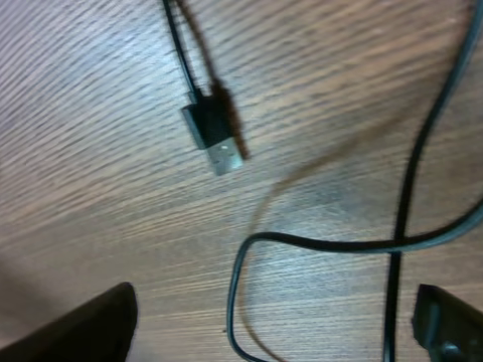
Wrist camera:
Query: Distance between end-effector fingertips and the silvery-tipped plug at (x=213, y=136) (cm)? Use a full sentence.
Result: The distance from the fingertips to the silvery-tipped plug at (x=213, y=136) is 6 cm.
